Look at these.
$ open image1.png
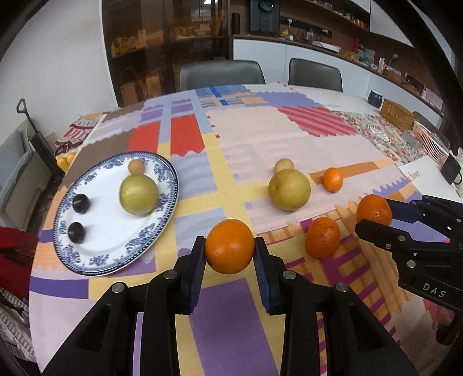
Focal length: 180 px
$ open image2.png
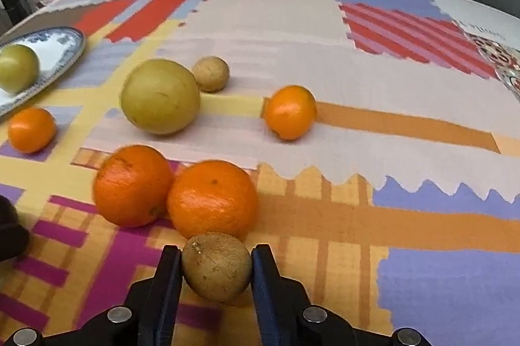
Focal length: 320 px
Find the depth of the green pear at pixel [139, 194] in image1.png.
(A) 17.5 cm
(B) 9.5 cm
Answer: (A)
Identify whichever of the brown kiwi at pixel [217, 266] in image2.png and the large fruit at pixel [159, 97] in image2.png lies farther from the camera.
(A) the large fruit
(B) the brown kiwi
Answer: (A)
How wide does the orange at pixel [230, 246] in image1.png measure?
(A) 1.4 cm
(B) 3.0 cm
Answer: (B)
